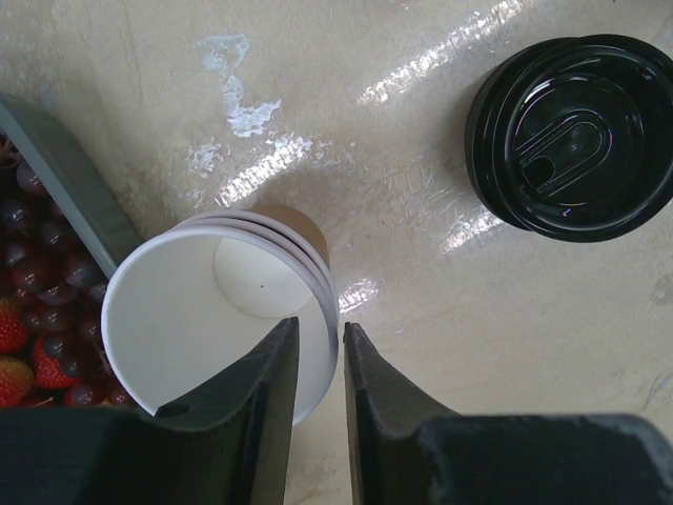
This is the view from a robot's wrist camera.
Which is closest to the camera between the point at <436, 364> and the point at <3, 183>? the point at <3, 183>
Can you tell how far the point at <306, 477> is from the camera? around 323 mm
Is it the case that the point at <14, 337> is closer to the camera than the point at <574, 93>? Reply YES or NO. NO
